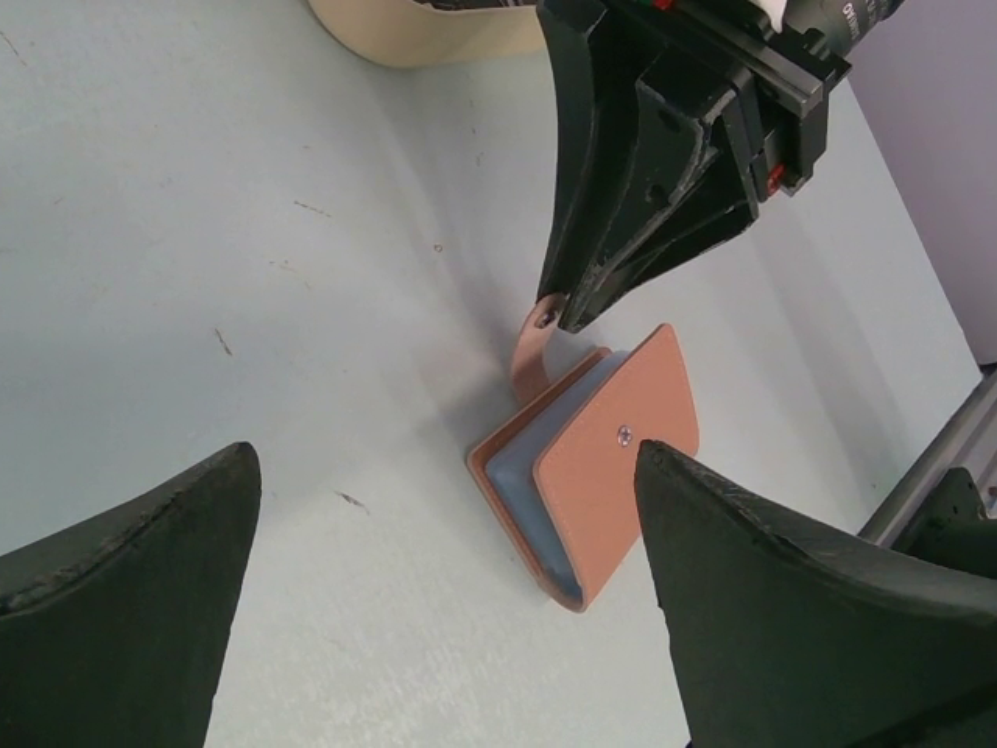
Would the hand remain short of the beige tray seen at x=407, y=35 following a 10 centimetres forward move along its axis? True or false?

true

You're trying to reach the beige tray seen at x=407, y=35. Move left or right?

left

